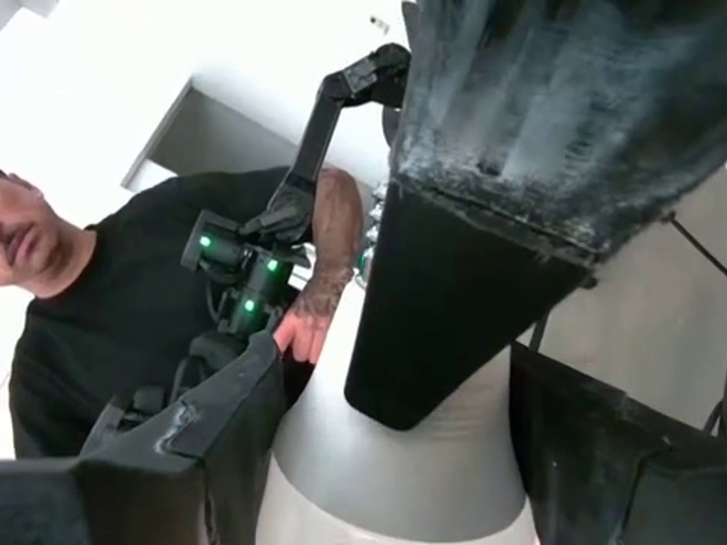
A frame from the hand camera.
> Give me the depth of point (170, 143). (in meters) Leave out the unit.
2.743
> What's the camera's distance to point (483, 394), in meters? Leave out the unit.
0.085
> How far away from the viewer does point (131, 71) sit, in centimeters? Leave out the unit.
264.2
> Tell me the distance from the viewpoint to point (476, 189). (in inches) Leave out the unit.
2.3
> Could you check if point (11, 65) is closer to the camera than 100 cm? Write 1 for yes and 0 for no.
0
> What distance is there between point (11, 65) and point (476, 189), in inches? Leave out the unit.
129.8
